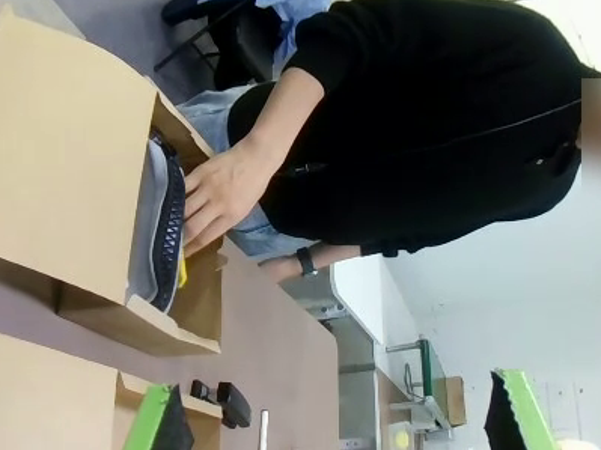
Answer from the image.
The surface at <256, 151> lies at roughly 26 inches from the camera.
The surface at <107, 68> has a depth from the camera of 20 inches.
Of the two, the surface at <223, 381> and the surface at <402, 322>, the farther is the surface at <402, 322>.
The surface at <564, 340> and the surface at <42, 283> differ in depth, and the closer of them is the surface at <42, 283>.
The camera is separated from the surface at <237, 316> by 33 inches.
